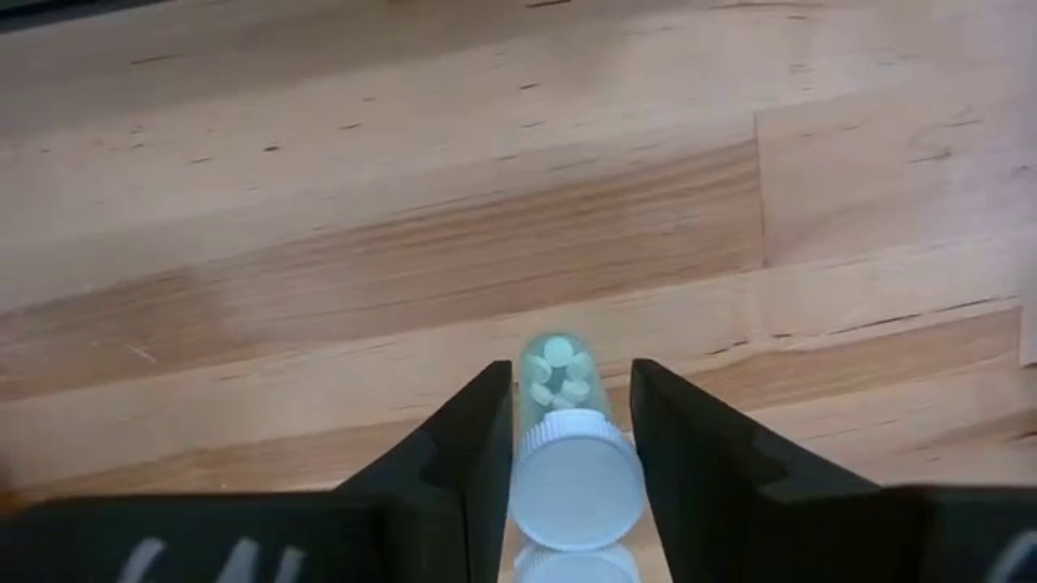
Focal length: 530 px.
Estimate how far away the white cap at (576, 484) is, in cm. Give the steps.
True size ≈ 2.7 cm
Endpoints: (576, 408), (576, 549)
Apparent size = 549 − 408 = 141 px
Distance from the camera = focal length × true size / apparent size = 530 × 2.7 / 141 = 10.1 cm
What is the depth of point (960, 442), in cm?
17.0
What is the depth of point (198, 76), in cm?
13.7
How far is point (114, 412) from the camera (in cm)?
15.9
